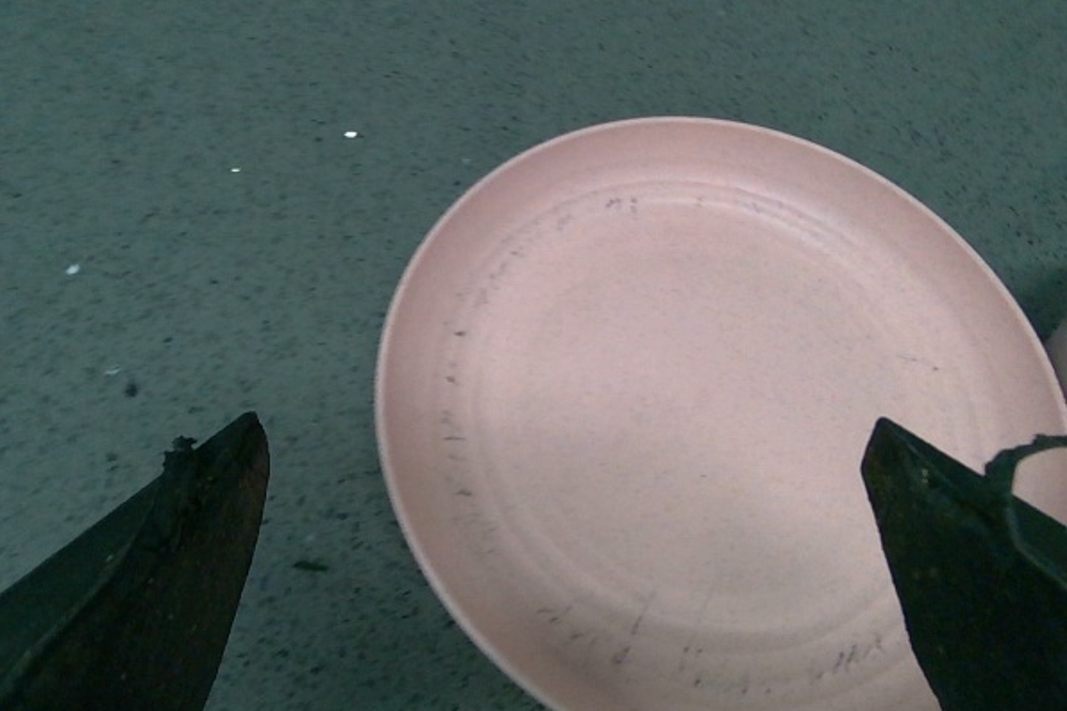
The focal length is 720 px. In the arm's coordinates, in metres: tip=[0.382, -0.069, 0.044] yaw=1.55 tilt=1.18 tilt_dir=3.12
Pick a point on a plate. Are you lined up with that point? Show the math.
Plate: pixel (656, 333)
Spot straight below the gripper: (522, 638)
Gap right in the image ≈ 0.053 m
Gap up in the image ≈ 0.110 m
Image right, in the arm's axes = (cos(yaw), sin(yaw)) = (cos(1.55), sin(1.55)) = (0.021, 1.000)
Image up, in the arm's axes = (-sin(yaw), cos(yaw)) = (-1.000, 0.021)
Move = gap right × image right + gap up × image up = 0.053 × (0.021, 1.000) + 0.110 × (-1.000, 0.021) = (-0.109, 0.055) m
Goal = tip + move = (0.382, -0.069) + (-0.109, 0.055) = (0.273, -0.014) m
Length of the move = √((-0.109)² + 0.055²) = 0.122 m
Lined up (within 0.02 m)? 0.122 ≥ 0.02, so no
